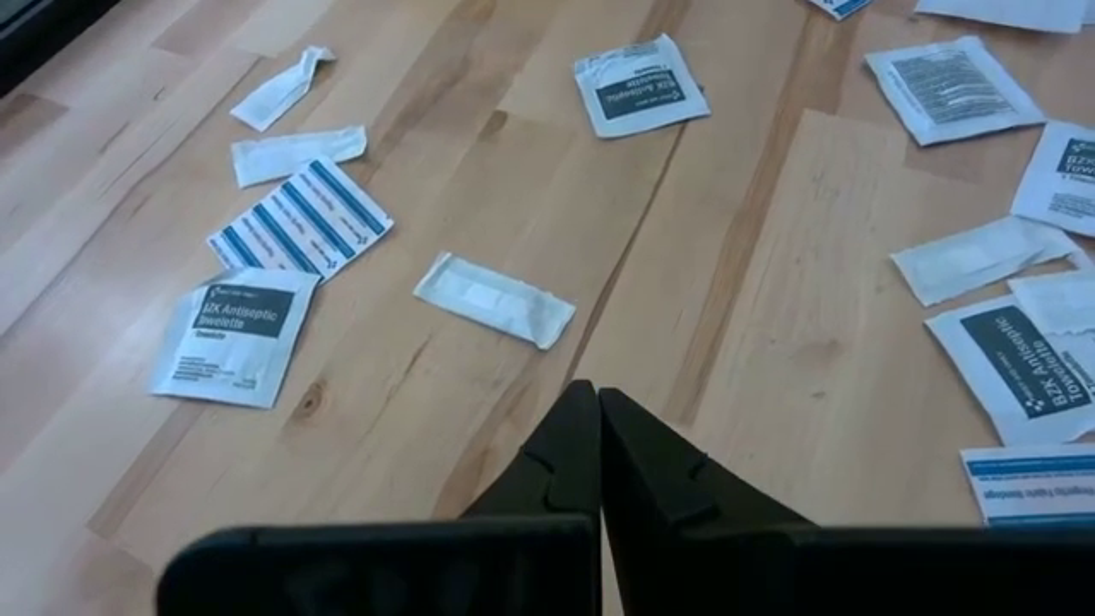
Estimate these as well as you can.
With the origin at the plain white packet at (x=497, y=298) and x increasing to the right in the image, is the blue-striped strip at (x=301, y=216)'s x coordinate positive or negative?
negative
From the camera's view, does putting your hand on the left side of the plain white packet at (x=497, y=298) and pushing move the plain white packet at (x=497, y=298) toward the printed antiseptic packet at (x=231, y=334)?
no
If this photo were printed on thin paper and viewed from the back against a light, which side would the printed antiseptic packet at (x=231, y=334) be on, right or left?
right
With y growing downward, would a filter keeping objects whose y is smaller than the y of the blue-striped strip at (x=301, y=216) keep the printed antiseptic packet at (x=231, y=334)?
no
